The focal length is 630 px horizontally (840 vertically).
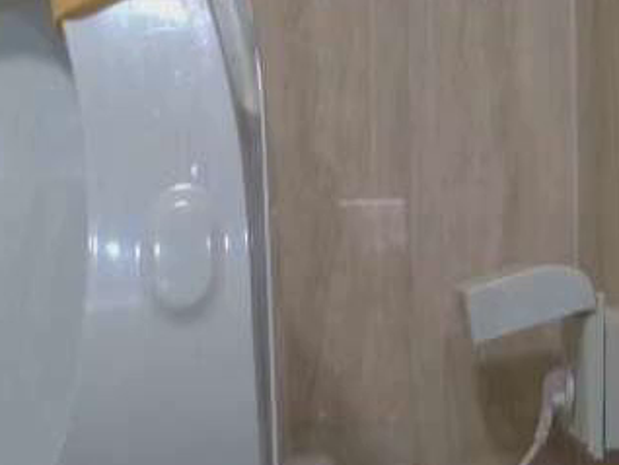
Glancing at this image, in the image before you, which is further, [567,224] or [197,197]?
[567,224]

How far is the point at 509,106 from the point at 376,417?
27.8cm

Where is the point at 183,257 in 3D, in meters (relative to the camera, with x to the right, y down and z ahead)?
(-0.057, 0.009, 0.299)

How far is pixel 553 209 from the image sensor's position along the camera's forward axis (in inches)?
24.97

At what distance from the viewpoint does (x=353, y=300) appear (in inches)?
25.53

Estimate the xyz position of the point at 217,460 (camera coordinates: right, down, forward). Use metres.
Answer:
(-0.040, 0.076, 0.280)

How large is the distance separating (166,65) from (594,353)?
0.40 metres

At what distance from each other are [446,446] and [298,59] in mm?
338

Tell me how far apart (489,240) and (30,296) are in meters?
0.43

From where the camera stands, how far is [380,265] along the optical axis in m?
0.65

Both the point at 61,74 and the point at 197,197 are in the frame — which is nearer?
the point at 197,197

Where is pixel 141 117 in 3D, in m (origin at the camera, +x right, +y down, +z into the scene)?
(-0.081, -0.041, 0.325)

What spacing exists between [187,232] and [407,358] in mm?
383

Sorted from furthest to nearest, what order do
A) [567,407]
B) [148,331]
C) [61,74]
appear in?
1. [567,407]
2. [61,74]
3. [148,331]

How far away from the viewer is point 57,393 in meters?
0.37

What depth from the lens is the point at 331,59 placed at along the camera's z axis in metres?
0.67

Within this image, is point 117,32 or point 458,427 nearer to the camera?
point 117,32

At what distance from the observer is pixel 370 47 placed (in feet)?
2.18

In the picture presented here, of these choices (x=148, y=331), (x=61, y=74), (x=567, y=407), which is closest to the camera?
(x=148, y=331)

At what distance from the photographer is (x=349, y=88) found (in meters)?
0.66

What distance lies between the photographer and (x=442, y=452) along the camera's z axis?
628 mm

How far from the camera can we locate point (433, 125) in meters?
0.65

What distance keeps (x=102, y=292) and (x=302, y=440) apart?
1.259ft
